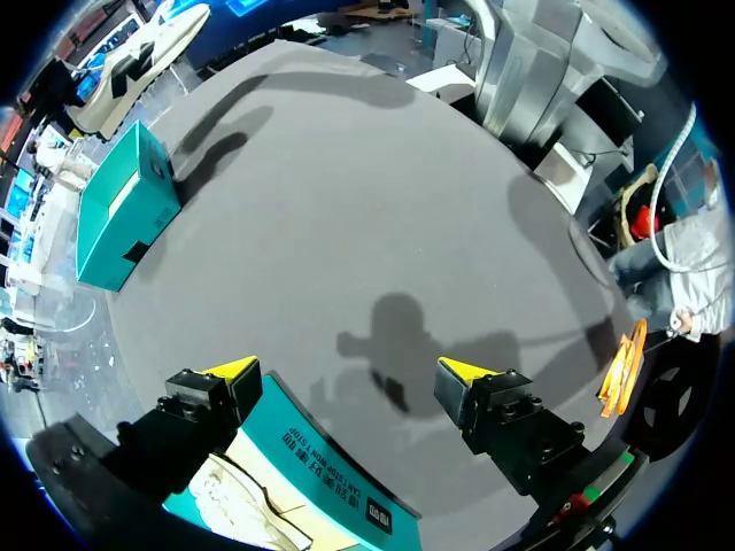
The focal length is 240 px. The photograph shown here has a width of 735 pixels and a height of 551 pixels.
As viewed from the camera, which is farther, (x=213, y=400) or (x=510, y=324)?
(x=510, y=324)

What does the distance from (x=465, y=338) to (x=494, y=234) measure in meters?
0.176

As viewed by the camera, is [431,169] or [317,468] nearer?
[317,468]

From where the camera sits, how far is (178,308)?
1.185ft

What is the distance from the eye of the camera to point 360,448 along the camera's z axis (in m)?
0.293

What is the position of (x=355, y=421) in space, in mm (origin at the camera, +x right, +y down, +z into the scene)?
(-7, 211, 304)

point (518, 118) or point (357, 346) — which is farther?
point (518, 118)

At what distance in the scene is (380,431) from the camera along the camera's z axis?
29.9cm

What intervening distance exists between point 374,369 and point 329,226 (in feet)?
0.740

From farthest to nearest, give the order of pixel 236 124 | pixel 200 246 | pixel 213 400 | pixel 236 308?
pixel 236 124 > pixel 200 246 > pixel 236 308 > pixel 213 400

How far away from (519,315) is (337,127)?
1.584ft

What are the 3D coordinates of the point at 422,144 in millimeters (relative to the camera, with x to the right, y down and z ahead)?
(118, -250, 406)

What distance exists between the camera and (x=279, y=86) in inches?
19.34

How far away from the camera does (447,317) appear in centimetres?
33.2

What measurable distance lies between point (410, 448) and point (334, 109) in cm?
65.4

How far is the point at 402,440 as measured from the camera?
0.293 metres

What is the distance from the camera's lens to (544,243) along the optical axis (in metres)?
0.346

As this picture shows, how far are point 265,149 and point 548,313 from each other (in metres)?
0.619

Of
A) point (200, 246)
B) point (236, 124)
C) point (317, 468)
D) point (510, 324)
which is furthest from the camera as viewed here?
point (236, 124)

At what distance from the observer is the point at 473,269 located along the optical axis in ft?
1.133

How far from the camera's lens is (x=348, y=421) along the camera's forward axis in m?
0.305

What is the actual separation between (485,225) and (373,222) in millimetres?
187

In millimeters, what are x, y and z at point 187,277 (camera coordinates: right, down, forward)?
(-324, 4, 374)
